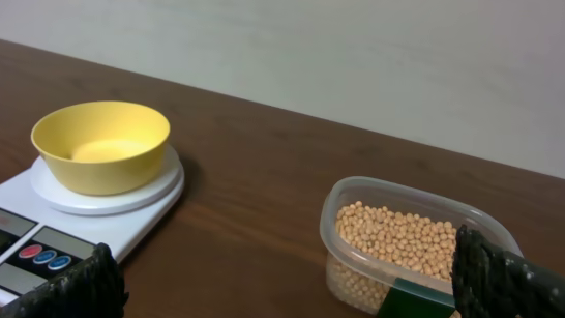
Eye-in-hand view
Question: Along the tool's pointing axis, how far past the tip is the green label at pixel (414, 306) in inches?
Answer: 3.9

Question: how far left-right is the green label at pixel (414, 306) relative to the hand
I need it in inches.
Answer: 3.8 right

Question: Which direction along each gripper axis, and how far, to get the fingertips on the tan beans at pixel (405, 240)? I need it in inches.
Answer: 4.4 right / 4.7 down / 6.4 forward

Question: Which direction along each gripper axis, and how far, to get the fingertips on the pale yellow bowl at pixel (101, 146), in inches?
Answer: 7.5 left / 2.8 down / 10.2 forward

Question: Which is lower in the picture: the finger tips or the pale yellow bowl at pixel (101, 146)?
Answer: the finger tips

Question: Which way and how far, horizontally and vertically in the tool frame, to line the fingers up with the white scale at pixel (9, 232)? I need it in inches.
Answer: 8.8 left / 4.1 down

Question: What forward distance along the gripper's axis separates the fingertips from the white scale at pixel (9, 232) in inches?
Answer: 6.0

